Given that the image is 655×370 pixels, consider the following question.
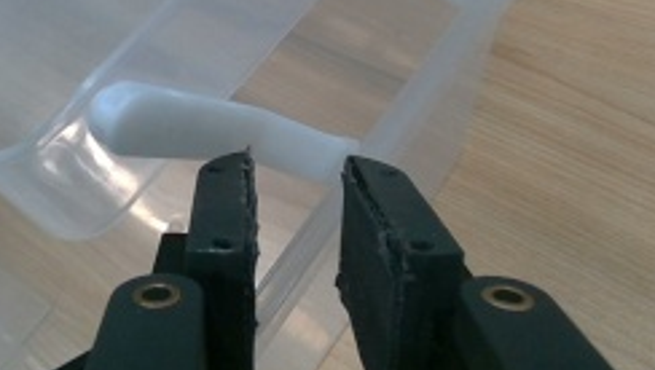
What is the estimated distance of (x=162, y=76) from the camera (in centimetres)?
25.9

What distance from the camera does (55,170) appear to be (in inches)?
9.28

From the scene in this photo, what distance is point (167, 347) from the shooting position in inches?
2.38

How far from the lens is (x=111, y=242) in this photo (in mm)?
223

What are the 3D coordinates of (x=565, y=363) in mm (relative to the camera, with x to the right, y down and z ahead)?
(23, 18, 63)

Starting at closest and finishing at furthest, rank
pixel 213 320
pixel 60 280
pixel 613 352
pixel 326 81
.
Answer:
pixel 213 320, pixel 613 352, pixel 60 280, pixel 326 81

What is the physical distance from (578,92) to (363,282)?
188 millimetres

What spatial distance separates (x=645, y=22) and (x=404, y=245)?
0.23m

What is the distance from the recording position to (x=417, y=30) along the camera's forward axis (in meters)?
0.27

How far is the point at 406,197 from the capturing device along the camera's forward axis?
0.09m

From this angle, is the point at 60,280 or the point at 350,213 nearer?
the point at 350,213

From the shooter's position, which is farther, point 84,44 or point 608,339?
point 84,44

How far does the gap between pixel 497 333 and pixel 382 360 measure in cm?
2.0

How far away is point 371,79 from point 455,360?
0.19 metres

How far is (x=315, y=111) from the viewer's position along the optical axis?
0.25 metres

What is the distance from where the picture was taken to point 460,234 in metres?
0.22

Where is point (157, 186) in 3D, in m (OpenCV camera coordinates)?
(-0.070, 0.001, 0.233)

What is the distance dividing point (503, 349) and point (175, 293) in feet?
0.12

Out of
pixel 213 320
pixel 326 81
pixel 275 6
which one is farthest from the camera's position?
pixel 275 6

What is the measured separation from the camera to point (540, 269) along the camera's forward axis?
20.9 centimetres

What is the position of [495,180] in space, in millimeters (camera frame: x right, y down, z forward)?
(61, -2, 227)

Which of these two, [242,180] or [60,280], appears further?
[60,280]

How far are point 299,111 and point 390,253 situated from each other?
17.4cm
